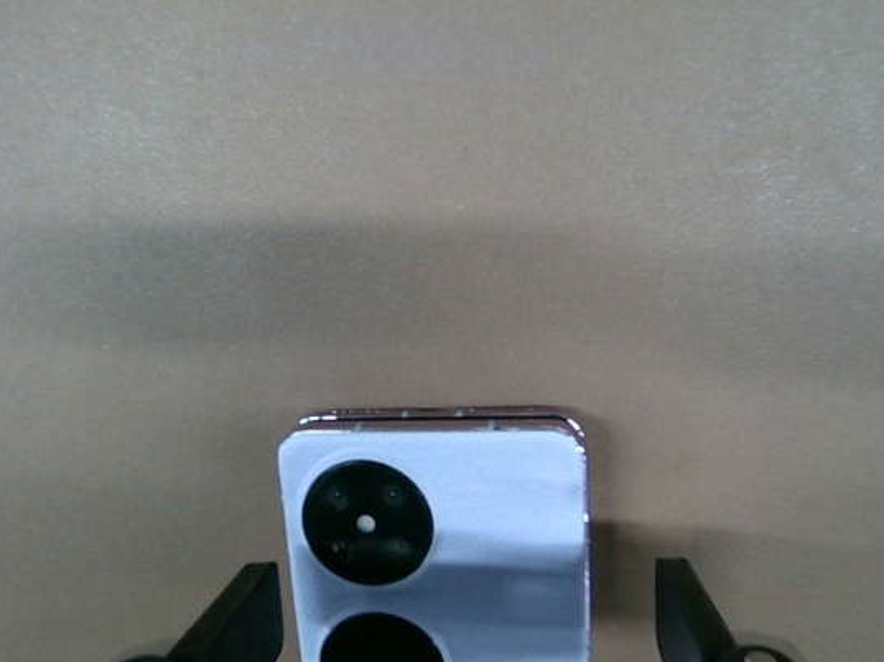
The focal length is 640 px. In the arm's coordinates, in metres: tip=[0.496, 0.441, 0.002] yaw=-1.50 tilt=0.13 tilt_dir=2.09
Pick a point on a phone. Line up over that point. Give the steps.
Phone: at (435, 522)
Where the gripper would land: (469, 572)
Error right in the picture ~ -0.004 m
Error up in the picture ~ 0.021 m
Picture right, in the arm's axes = (cos(yaw), sin(yaw)) = (cos(-1.50), sin(-1.50)) = (0.071, -0.997)
Picture up, in the arm's axes = (-sin(yaw), cos(yaw)) = (0.997, 0.071)
Move = error right * picture right + error up * picture up = -0.004 * (0.071, -0.997) + 0.021 * (0.997, 0.071) = (0.021, 0.005) m
Target = tip + move = (0.496, 0.441) + (0.021, 0.005) = (0.517, 0.446) m
Length of the move = sqrt(0.021**2 + 0.005**2) = 0.022 m
Lined up before the move (within 0.02 m)? 0.022 >= 0.02, so no
